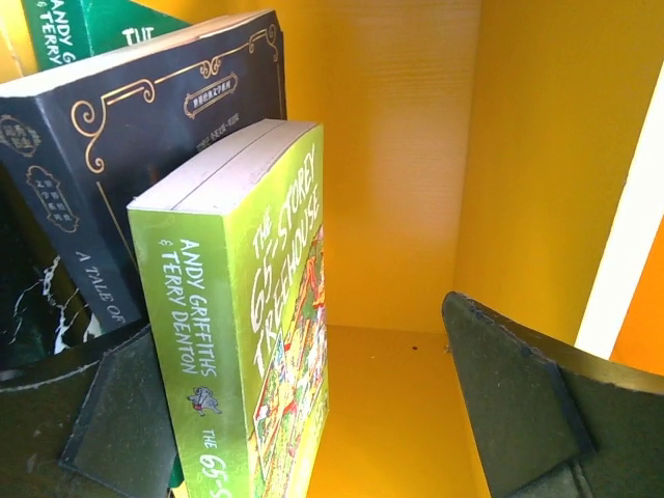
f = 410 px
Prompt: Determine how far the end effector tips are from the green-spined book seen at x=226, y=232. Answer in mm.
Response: 67 mm

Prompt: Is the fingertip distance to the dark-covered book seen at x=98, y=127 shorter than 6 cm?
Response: no

